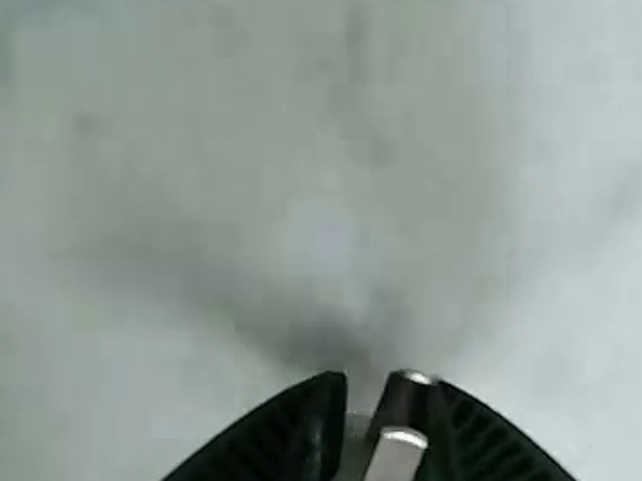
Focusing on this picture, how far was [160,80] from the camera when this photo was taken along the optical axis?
0.11m

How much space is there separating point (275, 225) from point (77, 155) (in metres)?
0.03

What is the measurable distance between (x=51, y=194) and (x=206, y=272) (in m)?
0.03

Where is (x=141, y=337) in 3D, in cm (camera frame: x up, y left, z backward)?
(-1.5, 2.8, -12.5)

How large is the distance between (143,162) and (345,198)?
0.098ft

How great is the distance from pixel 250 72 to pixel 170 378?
0.166 ft

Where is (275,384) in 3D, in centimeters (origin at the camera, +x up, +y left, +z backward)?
(-2.4, 0.7, -12.6)

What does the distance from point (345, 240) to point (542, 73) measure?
0.04 m

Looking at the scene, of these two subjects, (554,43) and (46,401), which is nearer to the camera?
(554,43)

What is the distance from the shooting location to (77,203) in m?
0.12

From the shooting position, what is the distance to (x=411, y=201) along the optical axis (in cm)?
11.6

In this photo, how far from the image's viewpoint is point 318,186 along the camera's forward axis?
11.6 cm

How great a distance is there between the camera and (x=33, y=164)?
11.7cm

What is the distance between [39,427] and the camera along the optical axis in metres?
0.13

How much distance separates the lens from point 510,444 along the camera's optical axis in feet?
0.35

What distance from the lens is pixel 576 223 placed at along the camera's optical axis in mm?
116

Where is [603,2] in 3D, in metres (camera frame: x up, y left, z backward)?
(0.033, -0.039, -0.106)

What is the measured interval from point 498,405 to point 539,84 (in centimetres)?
5.2

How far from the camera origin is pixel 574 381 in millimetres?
124
